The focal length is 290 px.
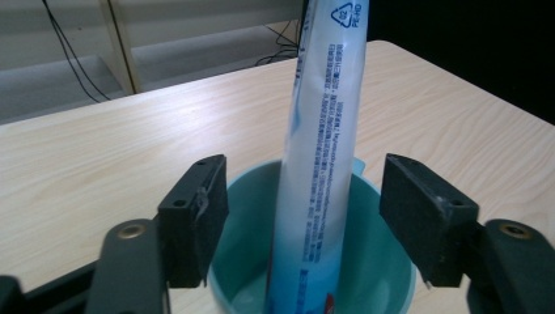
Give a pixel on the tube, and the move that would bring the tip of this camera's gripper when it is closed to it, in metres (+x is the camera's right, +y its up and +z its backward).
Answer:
[321,149], offset (0.007, 0.010, 0.005)

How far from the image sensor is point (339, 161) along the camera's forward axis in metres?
0.106

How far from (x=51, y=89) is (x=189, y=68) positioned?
71.2 cm

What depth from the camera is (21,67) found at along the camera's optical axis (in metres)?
1.088

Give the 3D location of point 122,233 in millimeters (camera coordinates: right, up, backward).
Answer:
(-36, -18, -66)

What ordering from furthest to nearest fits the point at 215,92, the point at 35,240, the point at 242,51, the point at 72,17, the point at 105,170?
the point at 242,51
the point at 72,17
the point at 215,92
the point at 105,170
the point at 35,240

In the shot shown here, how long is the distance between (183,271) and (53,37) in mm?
1410

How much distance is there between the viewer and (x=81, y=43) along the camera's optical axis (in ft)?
3.819

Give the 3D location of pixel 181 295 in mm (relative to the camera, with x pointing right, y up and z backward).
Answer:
(-64, -91, -187)

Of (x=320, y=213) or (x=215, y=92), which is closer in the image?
(x=320, y=213)

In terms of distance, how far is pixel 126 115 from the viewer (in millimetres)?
308

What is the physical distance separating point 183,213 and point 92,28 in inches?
55.80

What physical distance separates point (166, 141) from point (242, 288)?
6.76 inches

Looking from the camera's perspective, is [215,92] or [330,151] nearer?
[330,151]

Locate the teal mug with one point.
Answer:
[385, 275]

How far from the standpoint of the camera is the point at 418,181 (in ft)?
0.263

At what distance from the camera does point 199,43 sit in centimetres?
199.5

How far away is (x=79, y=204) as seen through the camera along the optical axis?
0.742ft

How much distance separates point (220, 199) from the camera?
9.2 centimetres
